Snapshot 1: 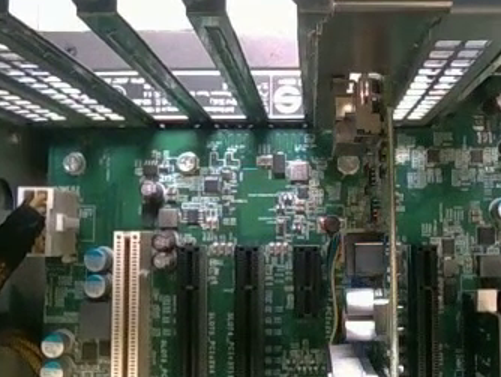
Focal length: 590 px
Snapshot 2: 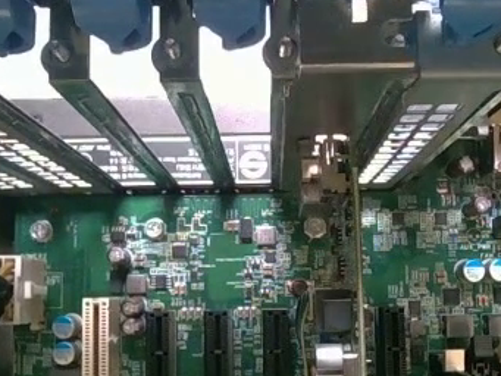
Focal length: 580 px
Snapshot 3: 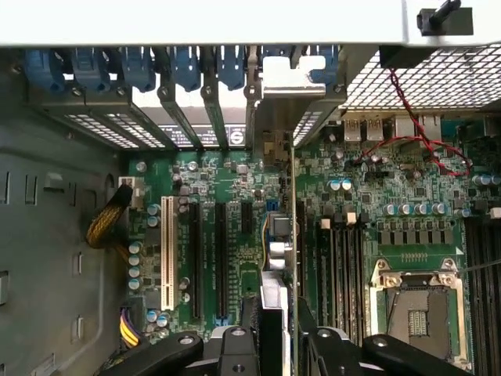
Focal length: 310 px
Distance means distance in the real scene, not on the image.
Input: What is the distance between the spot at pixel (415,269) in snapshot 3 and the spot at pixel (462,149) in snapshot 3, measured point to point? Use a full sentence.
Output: The distance from the spot at pixel (415,269) in snapshot 3 to the spot at pixel (462,149) in snapshot 3 is 11.0 centimetres.
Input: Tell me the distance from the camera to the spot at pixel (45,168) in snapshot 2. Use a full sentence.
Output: The depth at the spot at pixel (45,168) in snapshot 2 is 17.9 centimetres.
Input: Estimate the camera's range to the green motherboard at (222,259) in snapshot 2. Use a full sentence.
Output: Along the camera's viewing axis, the green motherboard at (222,259) in snapshot 2 is 21.2 centimetres out.
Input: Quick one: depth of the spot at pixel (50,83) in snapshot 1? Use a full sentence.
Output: The spot at pixel (50,83) in snapshot 1 is at a depth of 16.3 centimetres.
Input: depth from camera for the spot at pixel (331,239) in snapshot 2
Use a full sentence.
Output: Relative to the camera, the spot at pixel (331,239) in snapshot 2 sits at a depth of 21.1 centimetres.
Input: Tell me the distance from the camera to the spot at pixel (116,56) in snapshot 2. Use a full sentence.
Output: The distance between the lens and the spot at pixel (116,56) in snapshot 2 is 11.0 centimetres.
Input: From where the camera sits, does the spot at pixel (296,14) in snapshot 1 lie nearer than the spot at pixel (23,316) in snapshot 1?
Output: yes
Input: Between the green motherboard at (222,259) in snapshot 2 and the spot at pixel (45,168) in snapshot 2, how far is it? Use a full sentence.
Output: The segment joining the spot at pixel (45,168) in snapshot 2 and the green motherboard at (222,259) in snapshot 2 has a length of 6.9 centimetres.
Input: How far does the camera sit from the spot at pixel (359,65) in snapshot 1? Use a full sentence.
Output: The distance between the lens and the spot at pixel (359,65) in snapshot 1 is 13.8 centimetres.
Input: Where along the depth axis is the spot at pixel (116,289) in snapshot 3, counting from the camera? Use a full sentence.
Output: The distance from the camera to the spot at pixel (116,289) in snapshot 3 is 23.7 centimetres.
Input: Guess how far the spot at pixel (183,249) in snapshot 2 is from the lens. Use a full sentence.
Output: The depth at the spot at pixel (183,249) in snapshot 2 is 21.2 centimetres.
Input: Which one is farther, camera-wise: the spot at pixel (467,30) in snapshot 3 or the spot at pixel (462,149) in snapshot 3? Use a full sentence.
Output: When the spot at pixel (467,30) in snapshot 3 and the spot at pixel (462,149) in snapshot 3 are compared by camera distance, the farther is the spot at pixel (462,149) in snapshot 3.
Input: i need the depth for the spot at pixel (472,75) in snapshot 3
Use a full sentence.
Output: The distance between the lens and the spot at pixel (472,75) in snapshot 3 is 16.7 centimetres.
